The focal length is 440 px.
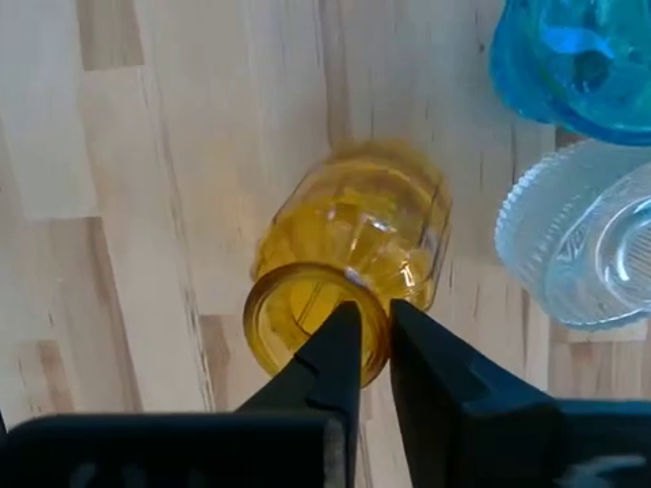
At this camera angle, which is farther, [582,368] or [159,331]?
[159,331]

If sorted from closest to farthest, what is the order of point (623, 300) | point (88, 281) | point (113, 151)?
point (623, 300) < point (113, 151) < point (88, 281)

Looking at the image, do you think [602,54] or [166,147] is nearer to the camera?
[602,54]

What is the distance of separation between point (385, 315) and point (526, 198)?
0.404ft

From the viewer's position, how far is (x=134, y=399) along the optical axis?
0.833 feet

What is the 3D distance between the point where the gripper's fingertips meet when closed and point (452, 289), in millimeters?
115

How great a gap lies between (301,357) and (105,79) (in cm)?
19.6

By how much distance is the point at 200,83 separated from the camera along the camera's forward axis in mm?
204

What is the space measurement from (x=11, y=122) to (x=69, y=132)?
1.26 inches

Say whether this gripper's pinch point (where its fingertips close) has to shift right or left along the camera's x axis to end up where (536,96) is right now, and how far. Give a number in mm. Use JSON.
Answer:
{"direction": "right", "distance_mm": 50}

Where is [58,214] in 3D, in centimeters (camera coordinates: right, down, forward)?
(-14.0, -1.5, 23.1)

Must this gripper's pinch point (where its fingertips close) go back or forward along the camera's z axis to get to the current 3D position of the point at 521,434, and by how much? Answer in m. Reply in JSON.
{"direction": "back", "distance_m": 0.067}

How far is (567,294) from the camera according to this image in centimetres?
13.5

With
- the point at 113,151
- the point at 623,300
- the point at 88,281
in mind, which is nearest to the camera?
the point at 623,300

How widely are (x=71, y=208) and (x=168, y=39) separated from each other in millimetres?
100

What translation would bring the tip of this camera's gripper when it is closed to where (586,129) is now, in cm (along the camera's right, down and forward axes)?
(5.8, -5.0, 0.8)

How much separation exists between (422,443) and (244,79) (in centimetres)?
17.6

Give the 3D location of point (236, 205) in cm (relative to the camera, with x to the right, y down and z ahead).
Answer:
(-4.3, -1.9, 21.6)

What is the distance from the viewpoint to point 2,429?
0.895 feet

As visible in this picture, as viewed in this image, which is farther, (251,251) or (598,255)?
(251,251)

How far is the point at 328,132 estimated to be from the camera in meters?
0.20

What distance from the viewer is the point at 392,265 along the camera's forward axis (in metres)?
0.11

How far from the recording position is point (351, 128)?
200 mm

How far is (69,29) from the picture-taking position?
20.6 centimetres

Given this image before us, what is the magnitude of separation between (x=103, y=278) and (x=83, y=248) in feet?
0.06

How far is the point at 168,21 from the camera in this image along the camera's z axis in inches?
7.84

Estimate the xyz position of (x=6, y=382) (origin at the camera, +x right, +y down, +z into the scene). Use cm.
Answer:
(-19.2, 8.4, 26.4)
